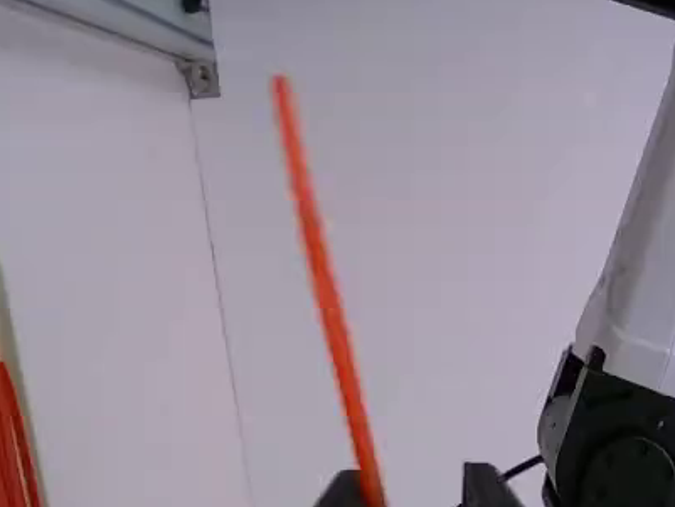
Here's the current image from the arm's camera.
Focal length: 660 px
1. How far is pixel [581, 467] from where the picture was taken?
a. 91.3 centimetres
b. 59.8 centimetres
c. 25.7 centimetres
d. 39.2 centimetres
c. 25.7 centimetres
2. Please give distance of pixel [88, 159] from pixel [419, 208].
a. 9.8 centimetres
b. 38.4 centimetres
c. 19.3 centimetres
b. 38.4 centimetres
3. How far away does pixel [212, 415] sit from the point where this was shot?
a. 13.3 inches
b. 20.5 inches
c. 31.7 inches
c. 31.7 inches
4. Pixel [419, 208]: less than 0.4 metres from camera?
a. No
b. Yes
a. No
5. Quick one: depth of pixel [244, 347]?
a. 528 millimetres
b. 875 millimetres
b. 875 millimetres
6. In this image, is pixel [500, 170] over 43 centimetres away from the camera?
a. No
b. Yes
b. Yes
